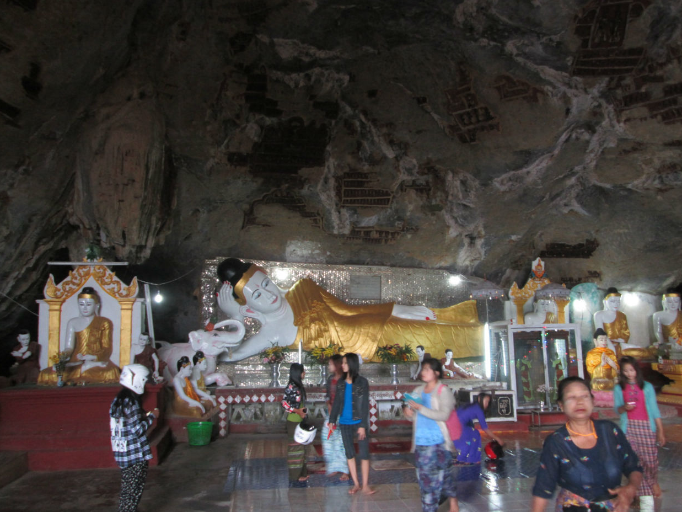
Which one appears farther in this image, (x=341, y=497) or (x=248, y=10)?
(x=248, y=10)

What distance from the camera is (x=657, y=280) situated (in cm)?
1131

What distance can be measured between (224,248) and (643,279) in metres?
9.12

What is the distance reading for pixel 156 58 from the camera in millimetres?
6701

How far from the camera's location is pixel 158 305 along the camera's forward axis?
33.5ft

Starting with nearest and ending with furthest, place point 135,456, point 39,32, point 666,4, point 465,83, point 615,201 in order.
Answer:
point 135,456 → point 39,32 → point 666,4 → point 465,83 → point 615,201

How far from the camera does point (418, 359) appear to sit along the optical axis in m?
8.54

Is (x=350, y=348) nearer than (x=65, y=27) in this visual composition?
No

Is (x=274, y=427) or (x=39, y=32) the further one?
(x=274, y=427)

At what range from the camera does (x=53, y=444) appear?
542cm

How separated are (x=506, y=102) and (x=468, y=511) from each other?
19.7ft

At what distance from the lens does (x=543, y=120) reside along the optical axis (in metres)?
7.86

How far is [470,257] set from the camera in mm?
10452

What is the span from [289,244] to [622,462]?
26.6ft

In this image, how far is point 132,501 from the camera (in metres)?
3.58

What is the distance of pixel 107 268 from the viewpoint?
6869 millimetres

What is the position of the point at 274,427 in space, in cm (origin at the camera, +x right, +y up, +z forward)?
(-95, -245, 726)

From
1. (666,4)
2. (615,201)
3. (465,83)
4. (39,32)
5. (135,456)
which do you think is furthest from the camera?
(615,201)

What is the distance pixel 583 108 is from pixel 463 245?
3.46 m

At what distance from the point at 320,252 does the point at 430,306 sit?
252 centimetres

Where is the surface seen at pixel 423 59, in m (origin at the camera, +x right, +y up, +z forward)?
(1.24, 2.93, 7.60)

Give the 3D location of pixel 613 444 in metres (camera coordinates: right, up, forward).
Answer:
(1.13, -0.78, 2.11)

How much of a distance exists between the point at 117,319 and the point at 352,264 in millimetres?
4814
